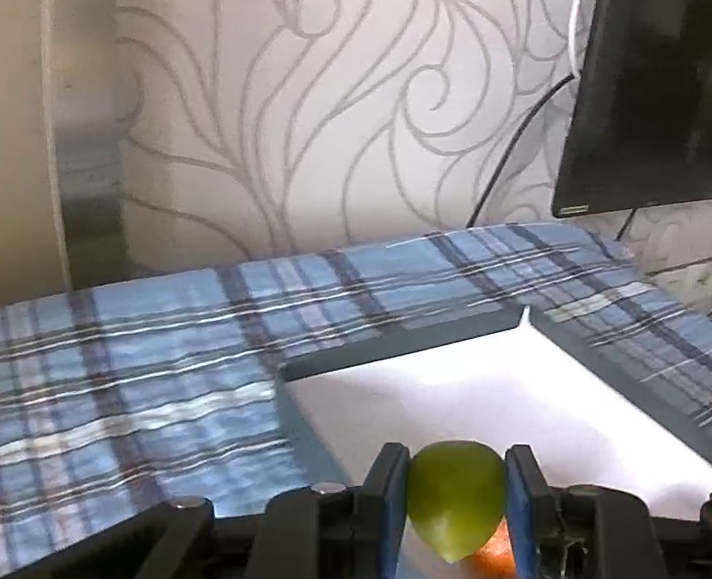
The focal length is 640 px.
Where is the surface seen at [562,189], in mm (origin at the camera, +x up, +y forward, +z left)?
(111, 672, -223)

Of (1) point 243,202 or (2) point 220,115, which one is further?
(1) point 243,202

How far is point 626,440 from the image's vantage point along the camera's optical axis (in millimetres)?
332

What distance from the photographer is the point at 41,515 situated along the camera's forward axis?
27.2 cm

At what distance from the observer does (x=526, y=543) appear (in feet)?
0.332

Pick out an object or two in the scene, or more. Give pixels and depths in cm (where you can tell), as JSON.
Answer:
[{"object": "white tray", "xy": [572, 412], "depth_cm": 36.2}, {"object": "plaid cloth", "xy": [30, 391], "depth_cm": 34.3}, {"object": "orange fruit", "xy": [499, 543]}, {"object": "green fruit", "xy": [456, 502], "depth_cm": 13.5}]

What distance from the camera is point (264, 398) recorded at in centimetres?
36.4

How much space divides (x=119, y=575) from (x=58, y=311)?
0.340 metres

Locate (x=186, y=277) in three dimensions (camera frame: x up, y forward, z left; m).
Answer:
(0.009, 0.434, 0.118)

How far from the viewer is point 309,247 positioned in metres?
0.657

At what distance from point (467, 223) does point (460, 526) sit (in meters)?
0.627

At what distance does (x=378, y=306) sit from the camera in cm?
45.5

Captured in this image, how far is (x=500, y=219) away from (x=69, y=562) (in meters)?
0.725

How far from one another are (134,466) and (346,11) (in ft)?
1.415

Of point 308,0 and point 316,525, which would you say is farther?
point 308,0

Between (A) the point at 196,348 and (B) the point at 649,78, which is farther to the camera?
(B) the point at 649,78

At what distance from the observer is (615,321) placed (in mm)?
464

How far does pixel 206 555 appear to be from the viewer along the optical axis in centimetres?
9.0
